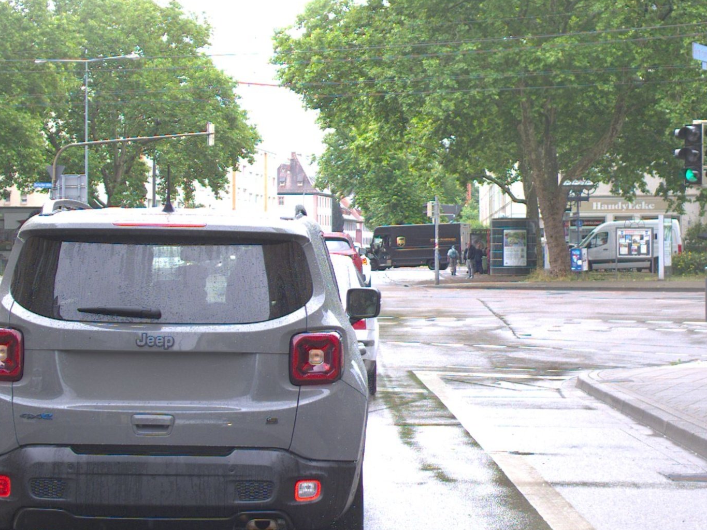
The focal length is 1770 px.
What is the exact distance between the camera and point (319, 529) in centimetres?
708

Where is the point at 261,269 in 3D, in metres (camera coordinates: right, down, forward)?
(-0.37, 0.02, 7.10)

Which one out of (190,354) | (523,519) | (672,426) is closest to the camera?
(190,354)

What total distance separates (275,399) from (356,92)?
211 feet

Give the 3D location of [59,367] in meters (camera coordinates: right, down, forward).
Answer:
(-1.16, 0.41, 7.04)

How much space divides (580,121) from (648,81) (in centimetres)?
724

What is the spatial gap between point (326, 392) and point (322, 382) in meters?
0.06

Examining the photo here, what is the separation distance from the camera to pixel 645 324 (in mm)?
31437

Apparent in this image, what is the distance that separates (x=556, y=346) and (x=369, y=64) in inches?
1646

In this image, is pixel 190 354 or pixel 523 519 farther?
pixel 523 519

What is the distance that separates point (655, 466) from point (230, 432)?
6.27 metres

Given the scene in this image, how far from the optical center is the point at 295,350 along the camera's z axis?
23.4 ft

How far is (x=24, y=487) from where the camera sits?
7.03m

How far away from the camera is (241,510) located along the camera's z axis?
23.0 ft

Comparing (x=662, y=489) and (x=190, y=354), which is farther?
(x=662, y=489)

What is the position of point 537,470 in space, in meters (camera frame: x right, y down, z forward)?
(1.26, 1.40, 12.13)

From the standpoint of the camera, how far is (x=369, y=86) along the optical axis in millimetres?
67119

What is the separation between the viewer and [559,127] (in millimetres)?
78384

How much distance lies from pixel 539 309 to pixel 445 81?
91.7ft

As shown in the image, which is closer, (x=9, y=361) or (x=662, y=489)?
(x=9, y=361)

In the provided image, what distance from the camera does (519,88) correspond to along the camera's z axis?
245 ft

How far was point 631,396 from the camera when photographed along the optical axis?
56.2ft

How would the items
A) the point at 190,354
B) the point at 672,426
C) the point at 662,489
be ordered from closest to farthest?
the point at 190,354 → the point at 662,489 → the point at 672,426
